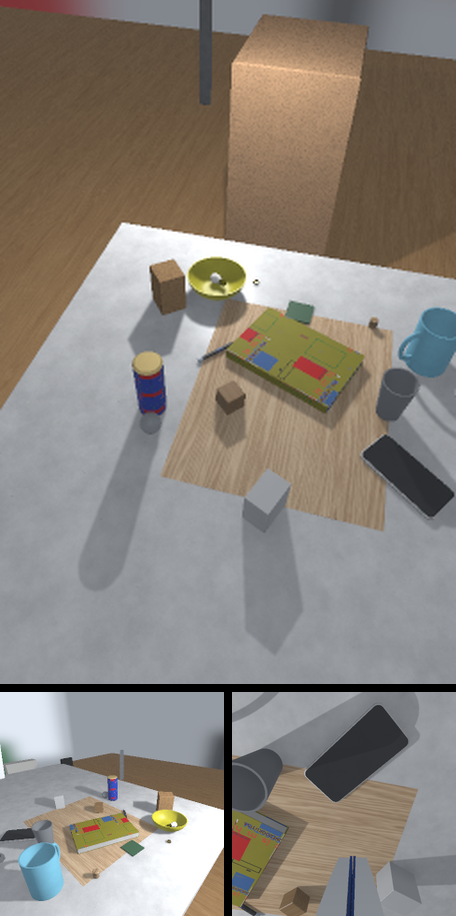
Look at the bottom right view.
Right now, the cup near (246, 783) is 256 millimetres from the gripper tips.
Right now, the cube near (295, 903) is 384 millimetres from the gripper tips.
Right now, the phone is 229 millimetres from the gripper tips.
